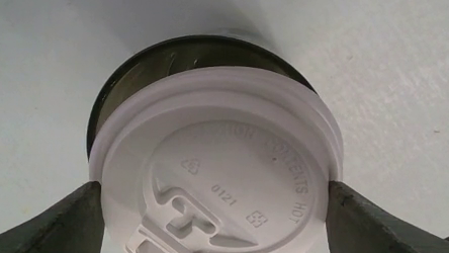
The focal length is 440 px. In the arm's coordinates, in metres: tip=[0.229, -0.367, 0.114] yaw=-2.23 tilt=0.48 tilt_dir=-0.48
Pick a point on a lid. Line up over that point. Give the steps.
Lid: at (216, 153)
Where the gripper would land: (216, 191)
Error right in the image ≈ 0.000 m
Error up in the image ≈ 0.014 m
Image right, in the arm's axes = (cos(yaw), sin(yaw)) = (cos(-2.23), sin(-2.23)) = (-0.612, -0.790)
Image up, in the arm's axes = (-sin(yaw), cos(yaw)) = (0.790, -0.612)
Move = error right × image right + error up × image up = 0.000 × (-0.612, -0.790) + 0.014 × (0.790, -0.612) = (0.011, -0.009) m
New position = tip + move = (0.229, -0.367) + (0.011, -0.009) = (0.240, -0.376) m
Length of the move = √(0.011² + (-0.009)²) = 0.014 m
Lined up before moving (within 0.02 m)? 0.014 < 0.02, so yes
